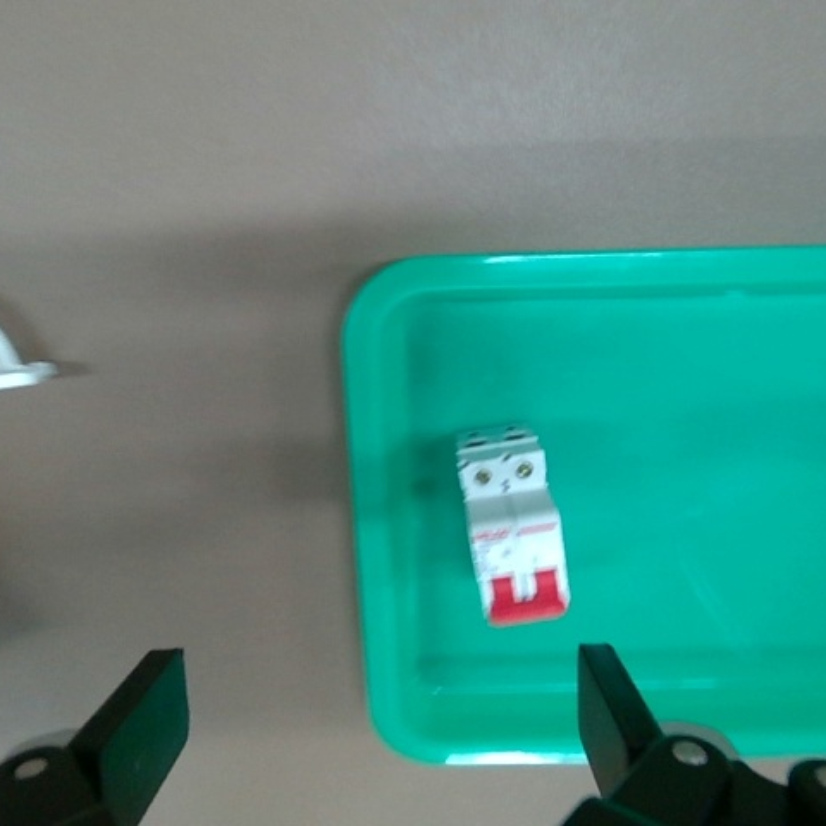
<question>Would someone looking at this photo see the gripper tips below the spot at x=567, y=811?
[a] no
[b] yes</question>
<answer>[a]</answer>
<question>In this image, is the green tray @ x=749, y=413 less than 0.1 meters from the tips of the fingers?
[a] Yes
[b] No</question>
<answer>[b]</answer>
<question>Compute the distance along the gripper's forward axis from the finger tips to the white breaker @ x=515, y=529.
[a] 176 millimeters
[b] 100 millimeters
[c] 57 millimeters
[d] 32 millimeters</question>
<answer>[b]</answer>
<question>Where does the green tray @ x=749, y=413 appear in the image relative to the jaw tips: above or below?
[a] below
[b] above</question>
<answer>[b]</answer>
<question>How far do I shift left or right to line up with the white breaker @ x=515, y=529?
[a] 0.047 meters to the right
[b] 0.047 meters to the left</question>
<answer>[a]</answer>
